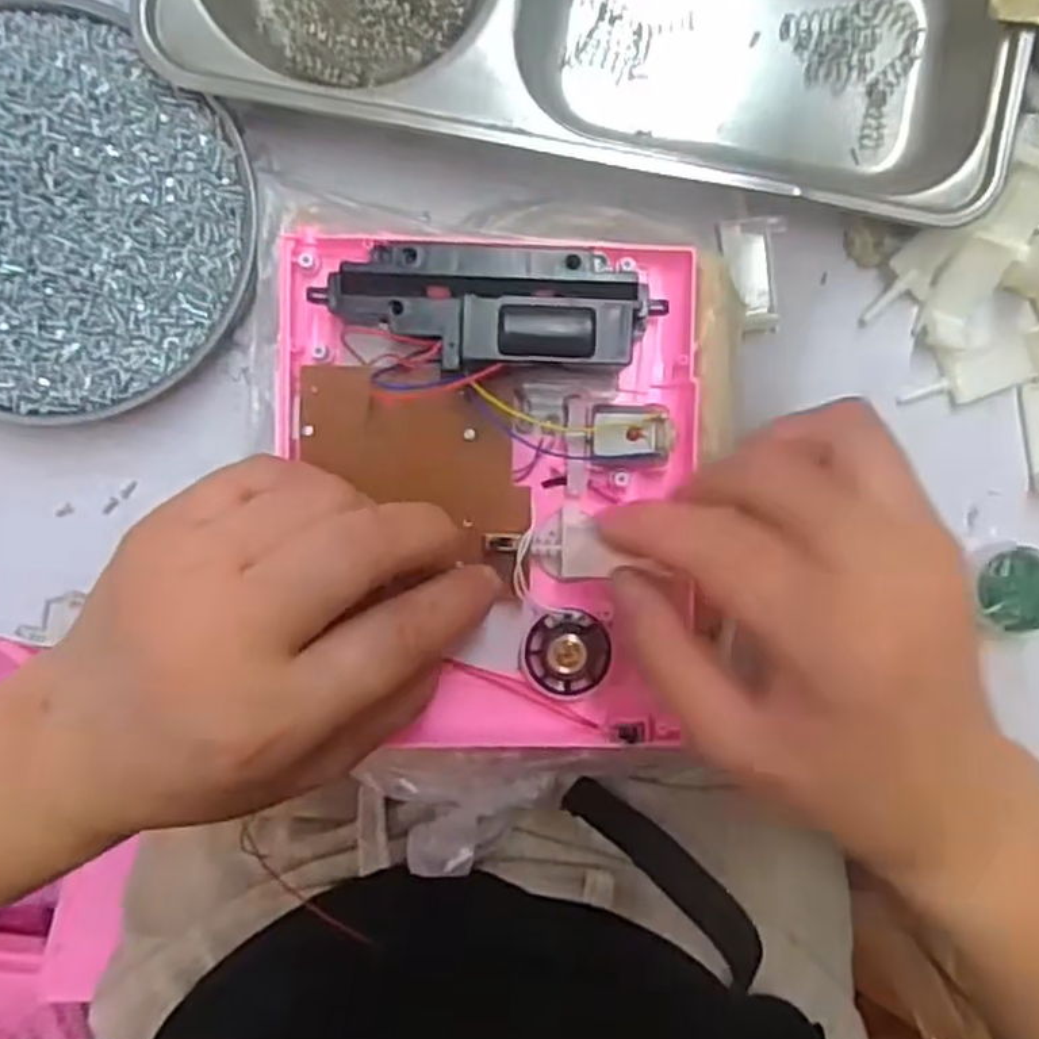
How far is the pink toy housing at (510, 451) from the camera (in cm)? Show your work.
Endpoints: (487, 238), (487, 752)
Physical size ≈ 16.0 cm
Size in the image = 752 − 238 = 514 px
Focal length ≈ 910 px
Depth = focal length × physical size / size in the image = 910 × 16.0 / 514 = 28.3 cm
